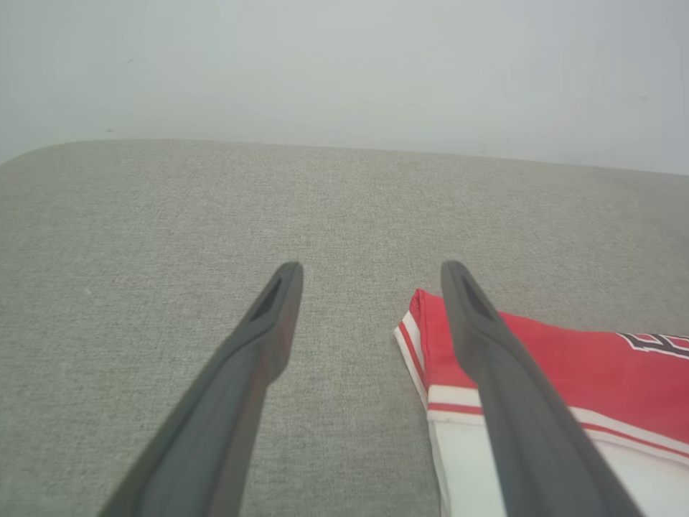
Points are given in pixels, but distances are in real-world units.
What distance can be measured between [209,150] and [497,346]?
42.6 centimetres

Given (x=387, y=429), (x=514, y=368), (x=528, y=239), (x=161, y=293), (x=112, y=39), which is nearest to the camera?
(x=514, y=368)

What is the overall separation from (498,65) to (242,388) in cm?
63.1

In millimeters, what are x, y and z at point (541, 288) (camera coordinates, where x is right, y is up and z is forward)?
(153, -23, 259)

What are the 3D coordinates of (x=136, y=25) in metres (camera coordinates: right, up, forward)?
(-0.290, 0.325, 0.500)

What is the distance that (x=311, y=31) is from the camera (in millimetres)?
503

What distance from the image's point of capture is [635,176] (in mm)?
438

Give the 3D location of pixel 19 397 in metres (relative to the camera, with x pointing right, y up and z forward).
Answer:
(-0.170, -0.073, 0.197)

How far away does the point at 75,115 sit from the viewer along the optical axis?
587 millimetres

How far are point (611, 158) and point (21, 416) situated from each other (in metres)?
0.884

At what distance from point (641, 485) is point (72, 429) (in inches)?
11.44

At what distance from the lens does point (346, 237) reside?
11.65 inches

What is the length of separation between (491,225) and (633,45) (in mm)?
504

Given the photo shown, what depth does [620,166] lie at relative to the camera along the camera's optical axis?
0.656 metres

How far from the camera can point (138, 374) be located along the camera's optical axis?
20.5cm

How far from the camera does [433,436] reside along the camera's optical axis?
0.590 feet

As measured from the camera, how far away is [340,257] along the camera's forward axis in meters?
0.278

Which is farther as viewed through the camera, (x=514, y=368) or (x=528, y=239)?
(x=528, y=239)

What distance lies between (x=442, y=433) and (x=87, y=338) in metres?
0.210

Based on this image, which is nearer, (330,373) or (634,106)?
(330,373)

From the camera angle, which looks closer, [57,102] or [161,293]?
[161,293]

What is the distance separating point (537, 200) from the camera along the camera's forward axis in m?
0.359

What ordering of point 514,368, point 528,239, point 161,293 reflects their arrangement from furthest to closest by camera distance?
1. point 528,239
2. point 161,293
3. point 514,368
